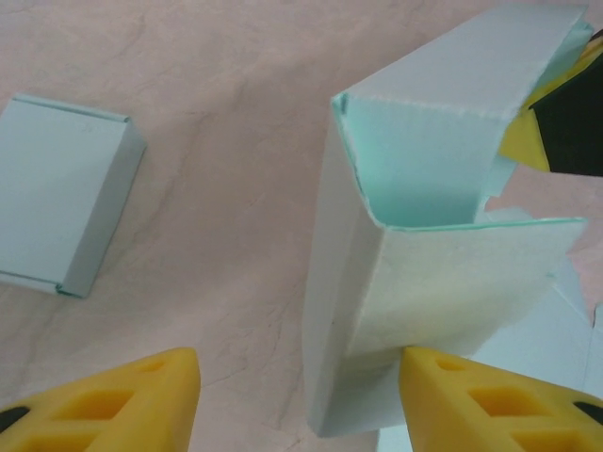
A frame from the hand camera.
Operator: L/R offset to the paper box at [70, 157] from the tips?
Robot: left 183 millimetres
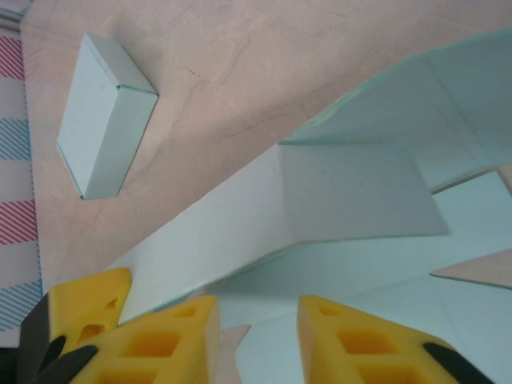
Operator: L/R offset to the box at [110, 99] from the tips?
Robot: left 139 millimetres
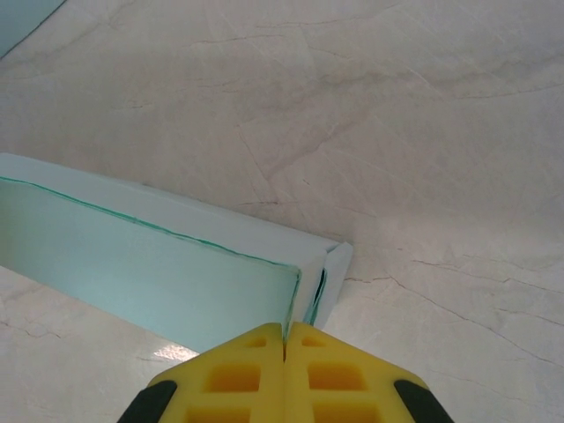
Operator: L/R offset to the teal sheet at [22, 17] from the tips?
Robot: left 199 millimetres
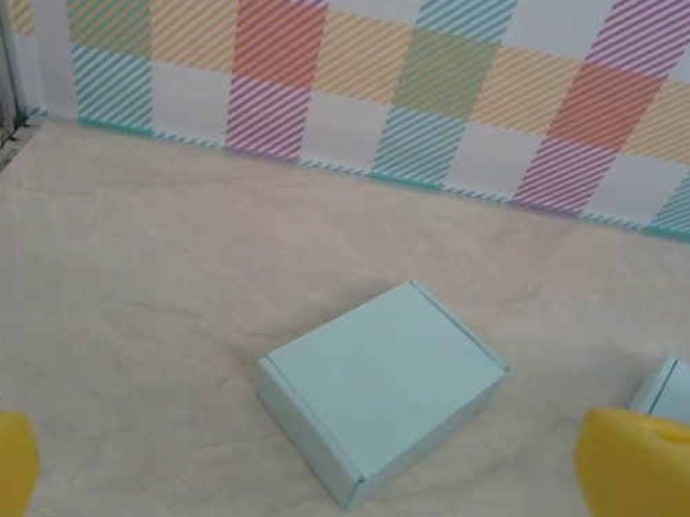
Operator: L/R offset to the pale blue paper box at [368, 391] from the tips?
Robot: right 44 millimetres
